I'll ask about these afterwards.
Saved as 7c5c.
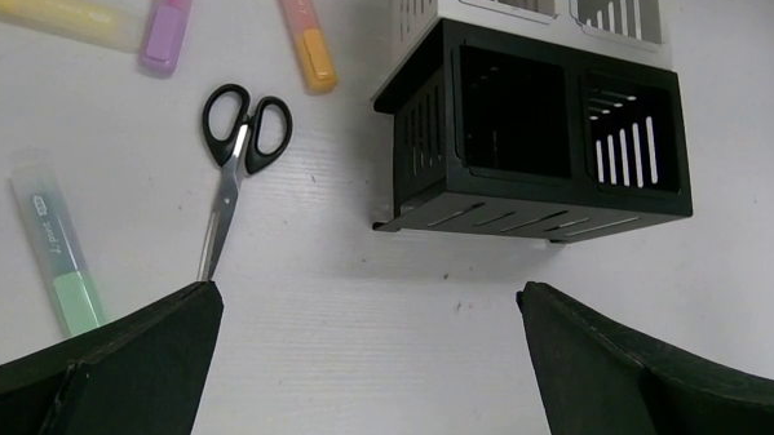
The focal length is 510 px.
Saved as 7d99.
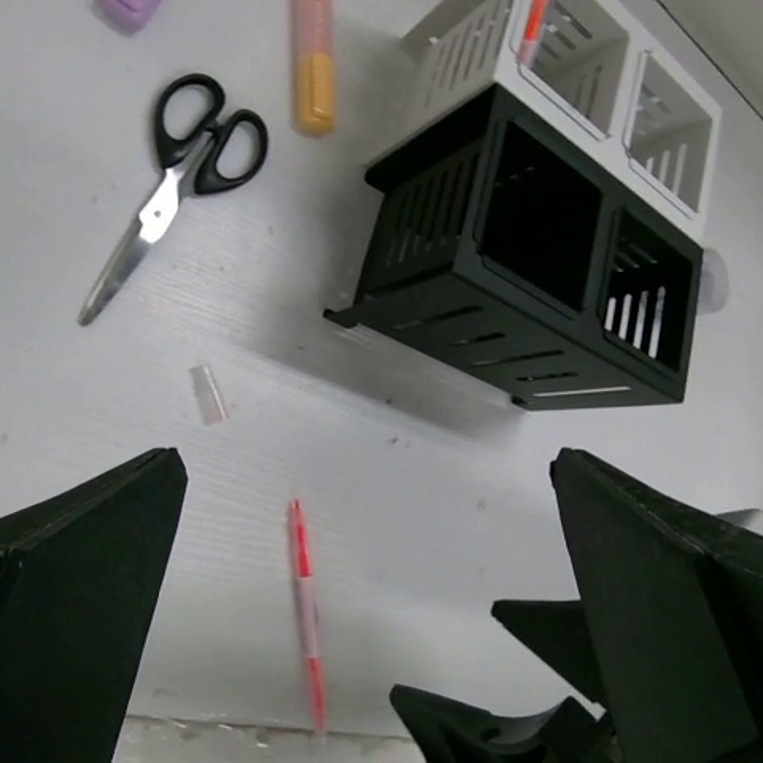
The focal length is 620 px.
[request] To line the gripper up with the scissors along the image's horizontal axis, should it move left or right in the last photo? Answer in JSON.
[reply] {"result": "left"}
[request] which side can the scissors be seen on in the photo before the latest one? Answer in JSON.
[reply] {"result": "left"}
